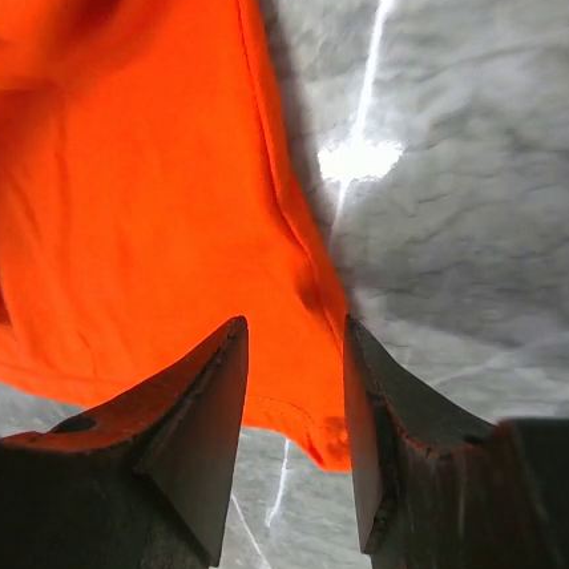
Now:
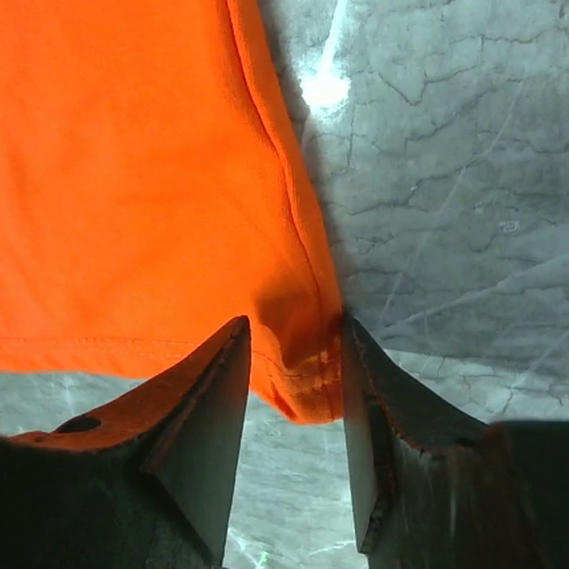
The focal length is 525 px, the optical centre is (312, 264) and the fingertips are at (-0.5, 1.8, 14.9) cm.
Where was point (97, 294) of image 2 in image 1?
[172, 348]
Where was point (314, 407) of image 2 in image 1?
[340, 457]
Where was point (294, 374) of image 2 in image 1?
[323, 426]
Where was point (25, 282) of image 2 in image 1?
[121, 335]
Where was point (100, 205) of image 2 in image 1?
[177, 280]
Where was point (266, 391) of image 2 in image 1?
[302, 440]
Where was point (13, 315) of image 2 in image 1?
[108, 361]
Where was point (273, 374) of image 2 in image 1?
[308, 426]
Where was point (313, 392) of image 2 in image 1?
[339, 444]
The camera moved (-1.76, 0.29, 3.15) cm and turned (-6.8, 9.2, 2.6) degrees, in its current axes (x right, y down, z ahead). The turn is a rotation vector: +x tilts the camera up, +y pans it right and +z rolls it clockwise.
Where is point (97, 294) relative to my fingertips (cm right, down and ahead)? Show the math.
Match in image 1: (172, 348)
Lens distortion: small, but there's too little parallax to triangulate reliably
Estimated depth ≈ 18.0 cm
Right of the camera = (x − centre x) × depth ÷ focal length = (97 − 312) × 18.0 ÷ 525 = -7.4 cm
Down from the camera = (y − centre y) × depth ÷ focal length = (294 − 264) × 18.0 ÷ 525 = 1.0 cm
Offset = (right, down, depth) − fingertips = (-7.4, 1.0, 18.0) − (-0.5, 1.8, 14.9) = (-6.9, -0.8, 3.1) cm
Between the fingers? no
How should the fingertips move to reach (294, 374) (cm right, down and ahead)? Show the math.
Match in image 1: (323, 426)
Lens distortion: small
Without the rotation = (323, 426) rotated by (6.8, -9.2, -2.6) degrees = (245, 362)
Shift in x = 245 − 294 = -49 px
Pixels from centre = 245 − 312 = -67 px
Depth = (focal length × move right − pixels from centre × move ahead) ÷ shift = (525 × (-1.76) − (-67) × 3.15) ÷ (-49) = (-924 − (-211.05)) ÷ (-49) = -712.95 ÷ (-49) = 14.6 cm
Right of the camera = (x − centre x) × depth ÷ focal length = (294 − 312) × 14.6 ÷ 525 = -0.5 cm
Down from the camera = (y − centre y) × depth ÷ focal length = (374 − 264) × 14.6 ÷ 525 = 3.1 cm
Offset = (right, down, depth) − fingertips = (-0.5, 3.1, 14.6) − (-0.5, 1.8, 14.9) = (0.0, 1.3, -0.3) cm
Between the fingers? yes
